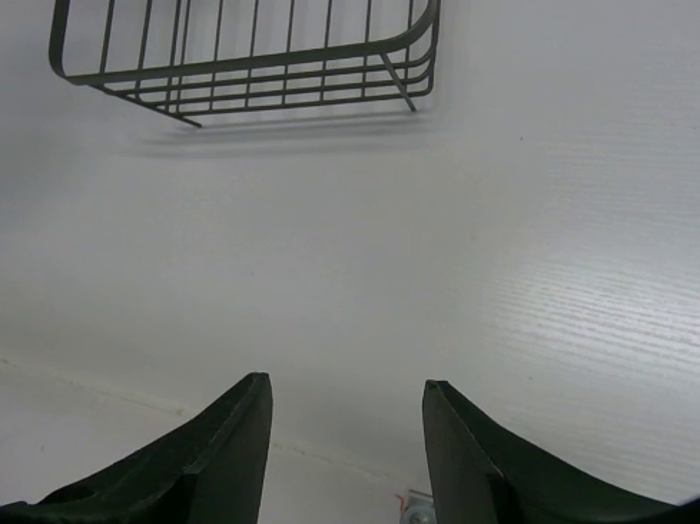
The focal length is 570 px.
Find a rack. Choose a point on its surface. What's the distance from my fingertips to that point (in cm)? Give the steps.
Where the fingertips would meet: at (342, 389), depth ≈ 14.9 cm
Rack: at (188, 39), depth ≈ 45.5 cm
Ahead = object depth − fingertip depth = 45.5 − 14.9 = 30.6 cm
Right of the fingertips ≈ -13.1 cm
Down from the fingertips ≈ -24.0 cm
Distance = √(ahead² + right² + down²) = √(30.6² + (-13.1)² + (-24.0)²) = 41.0 cm
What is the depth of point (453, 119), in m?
0.38
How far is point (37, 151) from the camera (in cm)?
50.1
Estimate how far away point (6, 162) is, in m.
0.51
